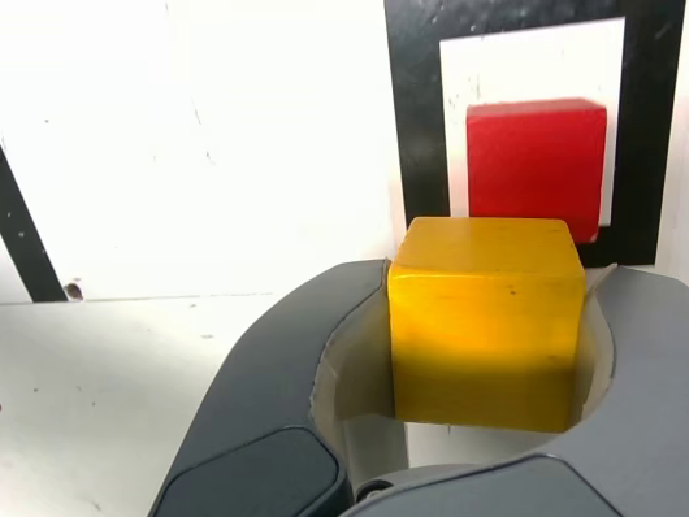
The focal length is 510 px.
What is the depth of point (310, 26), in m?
0.18
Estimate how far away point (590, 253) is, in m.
0.20
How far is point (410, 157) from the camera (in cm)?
19.4
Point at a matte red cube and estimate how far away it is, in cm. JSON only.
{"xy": [537, 168], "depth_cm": 14.8}
